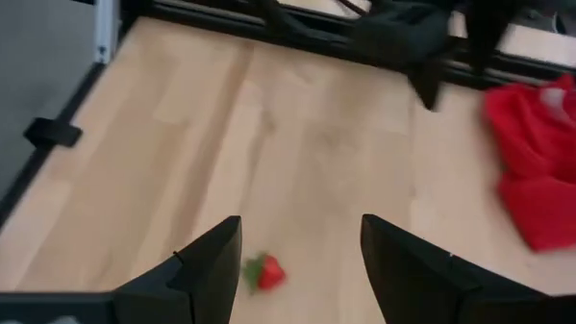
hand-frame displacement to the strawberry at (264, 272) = left 1.6 centimetres, down 12.9 centimetres and forward 14.0 centimetres
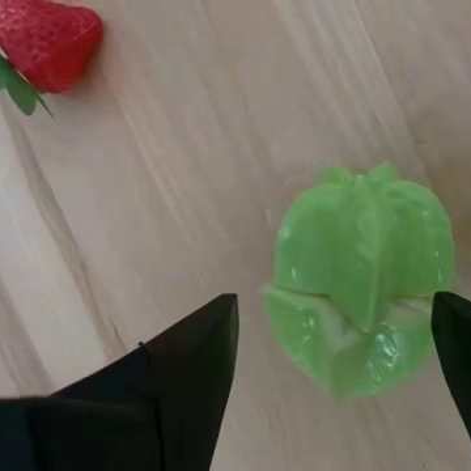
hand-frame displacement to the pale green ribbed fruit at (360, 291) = right 0.6 centimetres, up 0.7 centimetres and back 0.3 centimetres
